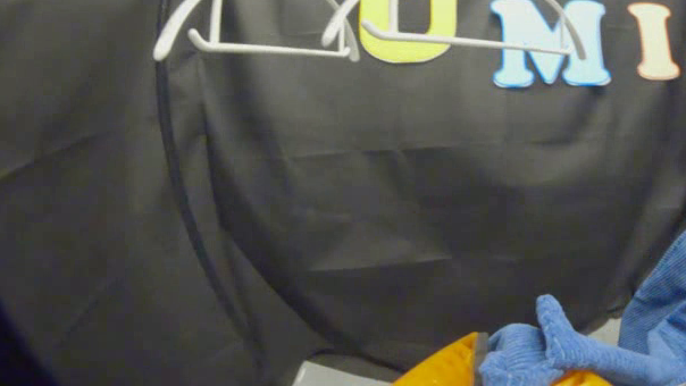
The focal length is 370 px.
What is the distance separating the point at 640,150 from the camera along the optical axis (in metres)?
0.908

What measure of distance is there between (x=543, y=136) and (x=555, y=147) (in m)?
0.059

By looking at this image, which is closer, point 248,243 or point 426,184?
point 426,184

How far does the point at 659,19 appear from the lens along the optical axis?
0.695 metres

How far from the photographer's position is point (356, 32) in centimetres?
100.5

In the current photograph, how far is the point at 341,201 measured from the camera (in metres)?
1.162

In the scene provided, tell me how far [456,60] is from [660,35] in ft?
2.366

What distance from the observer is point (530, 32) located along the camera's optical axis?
2.960 ft

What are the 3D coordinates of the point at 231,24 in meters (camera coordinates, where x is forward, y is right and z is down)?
(1.046, -0.421, -0.580)

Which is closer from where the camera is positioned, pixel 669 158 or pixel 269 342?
pixel 669 158

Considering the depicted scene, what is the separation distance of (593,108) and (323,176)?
899 mm

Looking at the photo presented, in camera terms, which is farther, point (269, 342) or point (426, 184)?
point (269, 342)

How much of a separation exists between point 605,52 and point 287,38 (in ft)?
3.364

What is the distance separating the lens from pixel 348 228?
1.186m

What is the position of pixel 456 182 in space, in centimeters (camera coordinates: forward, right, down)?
(106.1, 34.2, -3.6)

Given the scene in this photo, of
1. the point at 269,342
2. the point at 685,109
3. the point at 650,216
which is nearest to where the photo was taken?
the point at 685,109

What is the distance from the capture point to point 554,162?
0.981 m

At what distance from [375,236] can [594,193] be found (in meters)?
0.756

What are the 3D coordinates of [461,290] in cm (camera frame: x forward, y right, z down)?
(118.5, 38.8, 39.5)

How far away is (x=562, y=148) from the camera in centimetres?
96.2

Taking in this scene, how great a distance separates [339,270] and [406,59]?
2.677 feet

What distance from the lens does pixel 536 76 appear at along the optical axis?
0.932 meters

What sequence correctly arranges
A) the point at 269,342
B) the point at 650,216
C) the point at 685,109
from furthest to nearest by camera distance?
the point at 269,342 → the point at 650,216 → the point at 685,109
